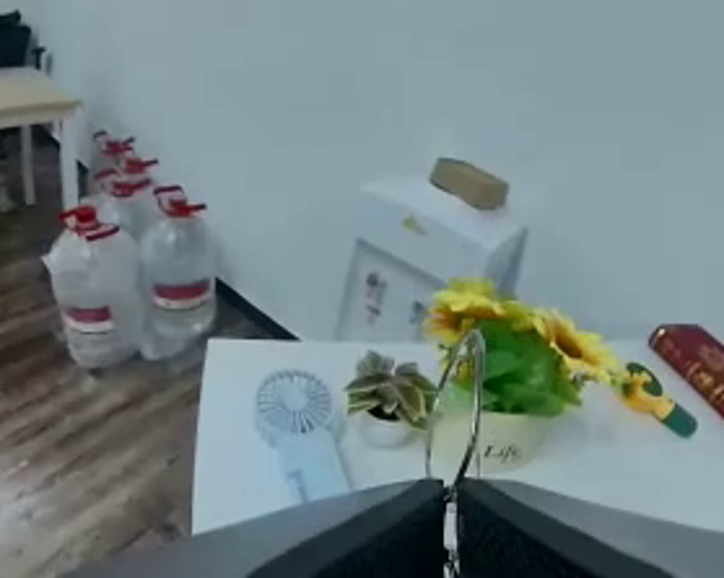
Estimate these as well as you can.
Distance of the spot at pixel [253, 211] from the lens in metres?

1.46 m.

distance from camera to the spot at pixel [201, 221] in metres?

1.41 m.

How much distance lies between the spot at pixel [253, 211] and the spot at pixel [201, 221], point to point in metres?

0.19 m.

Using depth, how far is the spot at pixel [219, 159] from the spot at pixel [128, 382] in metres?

0.87 m.

